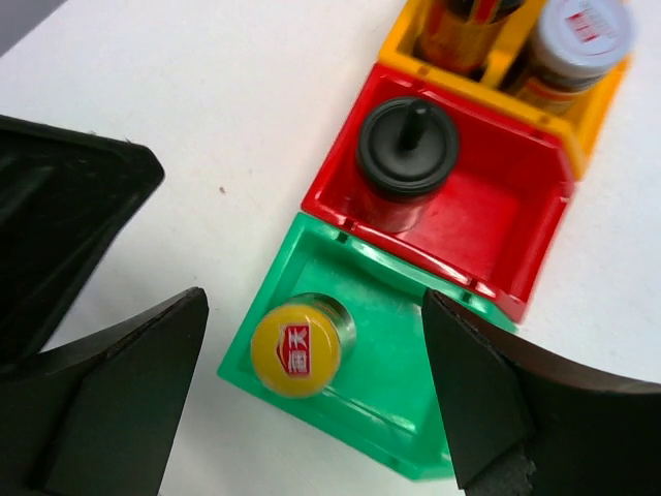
Of the surface at (292,36) and the surface at (81,169), the one in front from the camera's view is the surface at (81,169).
Of the surface at (63,414) and the surface at (599,63), the one in front from the camera's view is the surface at (63,414).
Of the surface at (605,63) and the surface at (507,32), the one in front from the camera's view is the surface at (605,63).
In this image, the depth of the surface at (417,210) is roughly twenty-eight centimetres.
The surface at (63,414) and the surface at (507,32) sit about forty centimetres from each other.
